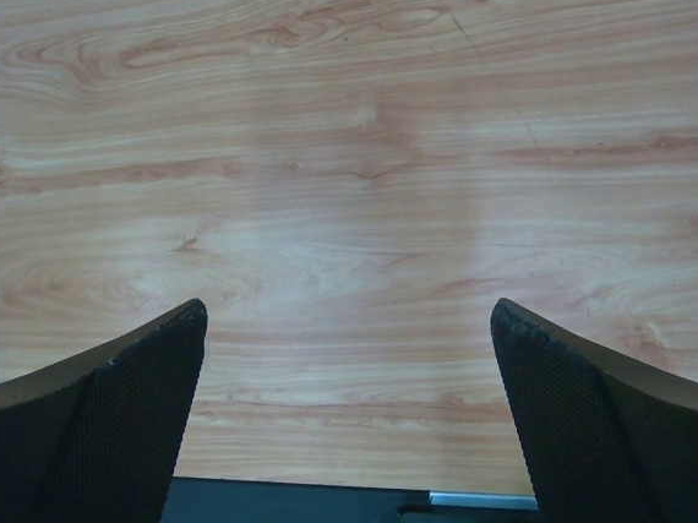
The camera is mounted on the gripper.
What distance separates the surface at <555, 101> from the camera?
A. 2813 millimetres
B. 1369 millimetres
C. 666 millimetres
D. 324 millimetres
D
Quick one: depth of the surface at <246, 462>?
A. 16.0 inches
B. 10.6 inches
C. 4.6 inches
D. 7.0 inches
A
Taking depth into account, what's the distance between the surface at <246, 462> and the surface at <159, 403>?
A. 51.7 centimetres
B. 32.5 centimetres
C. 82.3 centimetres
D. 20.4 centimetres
B
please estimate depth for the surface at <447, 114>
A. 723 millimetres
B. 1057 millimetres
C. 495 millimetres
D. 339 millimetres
D
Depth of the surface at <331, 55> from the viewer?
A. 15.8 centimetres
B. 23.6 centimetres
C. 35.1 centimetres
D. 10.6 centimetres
C
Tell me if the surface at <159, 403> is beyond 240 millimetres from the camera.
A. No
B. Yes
A
